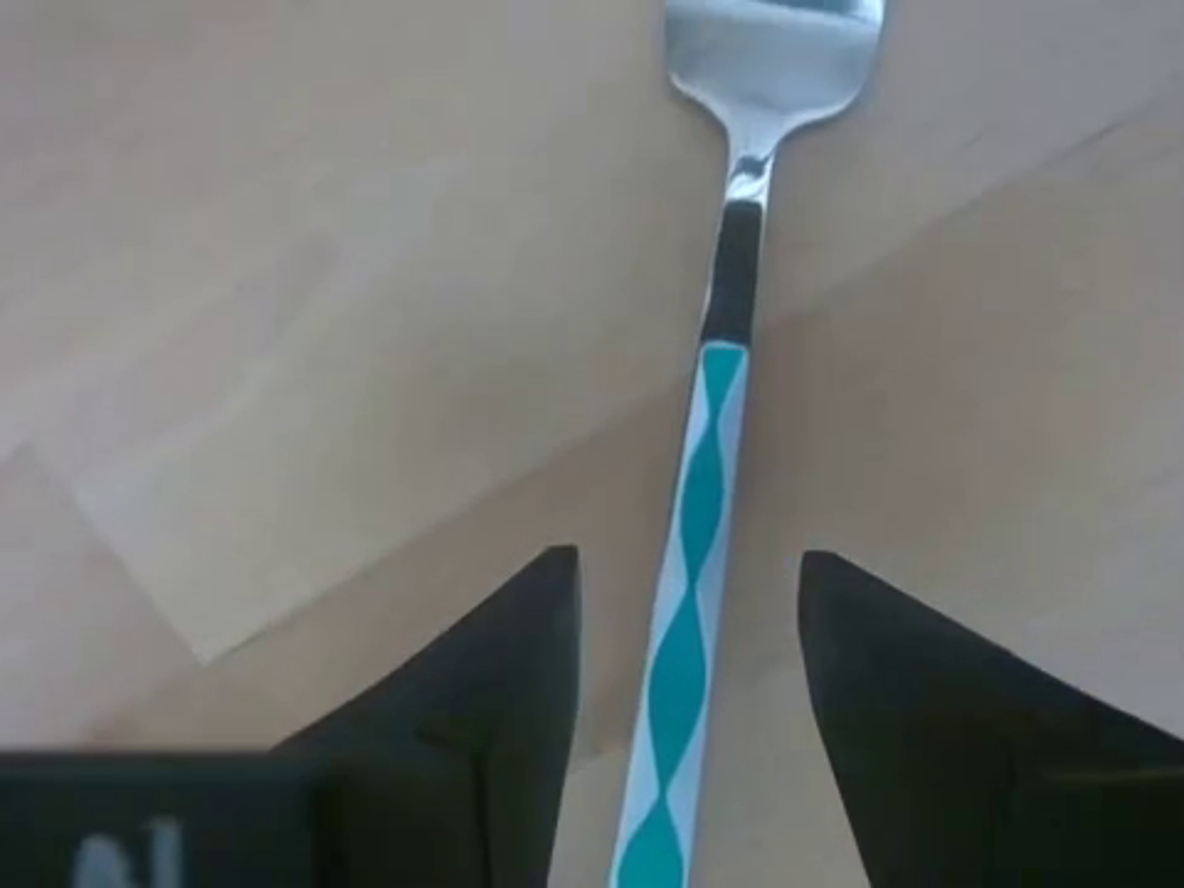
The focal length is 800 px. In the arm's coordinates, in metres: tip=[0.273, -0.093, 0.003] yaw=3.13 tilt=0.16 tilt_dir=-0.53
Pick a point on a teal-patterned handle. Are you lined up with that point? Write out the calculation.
Teal-patterned handle: pixel (684, 719)
Going straight down, the gripper lands at: (707, 544)
Error right in the picture: about -0.003 m
Error up in the picture: about -0.029 m
Picture right, in the arm's axes = (cos(yaw), sin(yaw)) = (cos(3.13), sin(3.13)) = (-1.000, 0.012)
Picture up, in the arm's axes = (-sin(yaw), cos(yaw)) = (-0.012, -1.000)
Move = error right * picture right + error up * picture up = -0.003 * (-1.000, 0.012) + (-0.029) * (-0.012, -1.000) = (0.003, 0.029) m
New position = tip + move = (0.273, -0.093) + (0.003, 0.029) = (0.276, -0.064) m
Length of the move = sqrt(0.003^2 + 0.029^2) = 0.029 m
Lined up (within 0.02 m)? 0.029 >= 0.02, so no
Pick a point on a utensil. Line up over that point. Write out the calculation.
Utensil: pixel (765, 57)
Going straight down, the gripper lands at: (707, 544)
Error right in the picture: about 0.005 m
Error up in the picture: about 0.068 m
Picture right, in the arm's axes = (cos(yaw), sin(yaw)) = (cos(3.13), sin(3.13)) = (-1.000, 0.012)
Picture up, in the arm's axes = (-sin(yaw), cos(yaw)) = (-0.012, -1.000)
Move = error right * picture right + error up * picture up = 0.005 * (-1.000, 0.012) + 0.068 * (-0.012, -1.000) = (-0.006, -0.068) m
New position = tip + move = (0.273, -0.093) + (-0.006, -0.068) = (0.267, -0.161) m
Length of the move = sqrt((-0.006)^2 + (-0.068)^2) = 0.068 m
Already lined up (within 0.02 m)? 0.068 >= 0.02, so no
